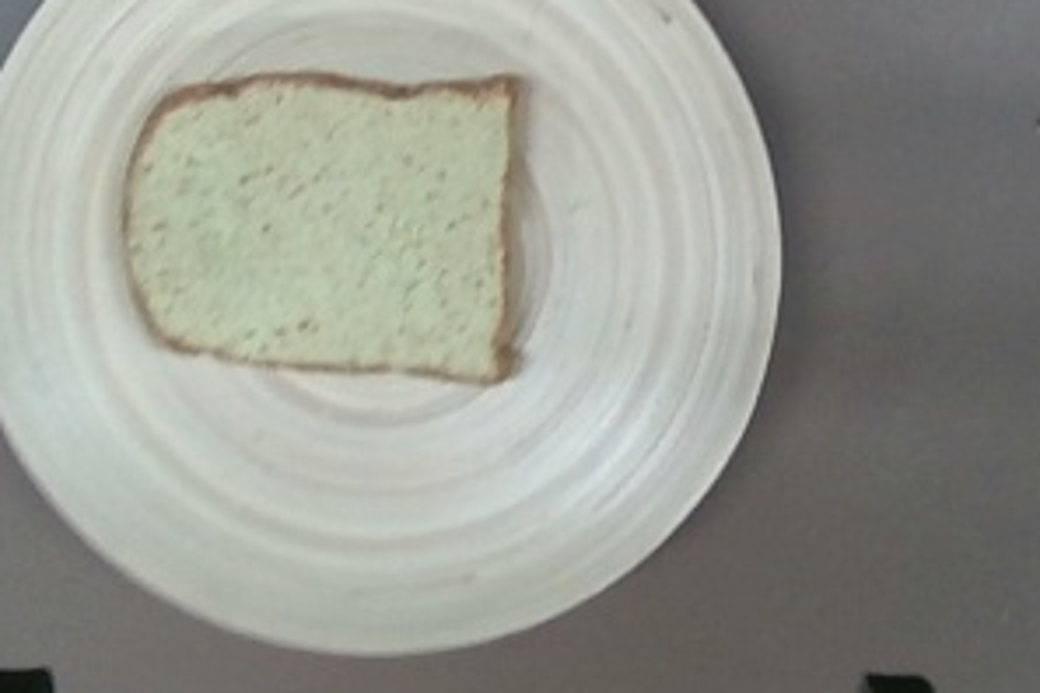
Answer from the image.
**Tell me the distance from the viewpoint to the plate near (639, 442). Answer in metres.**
0.530 m.

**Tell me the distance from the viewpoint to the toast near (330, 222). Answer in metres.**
0.505 m.

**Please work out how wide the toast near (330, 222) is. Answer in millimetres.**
144 mm.

